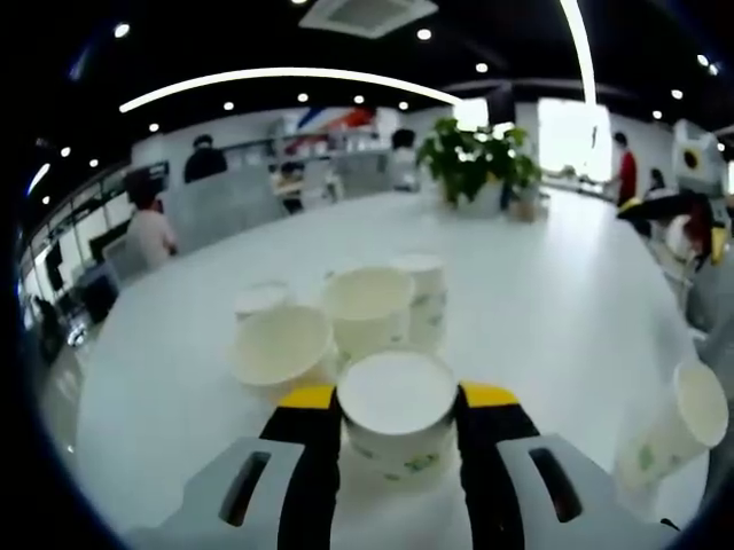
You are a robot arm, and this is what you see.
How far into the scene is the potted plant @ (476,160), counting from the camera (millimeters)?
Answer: 556 millimeters.
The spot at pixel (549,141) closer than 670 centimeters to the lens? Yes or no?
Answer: Yes.
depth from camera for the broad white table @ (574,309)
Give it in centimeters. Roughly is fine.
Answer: 25 centimeters.
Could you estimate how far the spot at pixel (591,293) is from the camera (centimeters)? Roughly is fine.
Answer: 28 centimeters.
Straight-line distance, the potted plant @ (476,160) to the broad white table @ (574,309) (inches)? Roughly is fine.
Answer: 18 inches.
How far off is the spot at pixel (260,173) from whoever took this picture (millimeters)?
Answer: 816 millimeters.
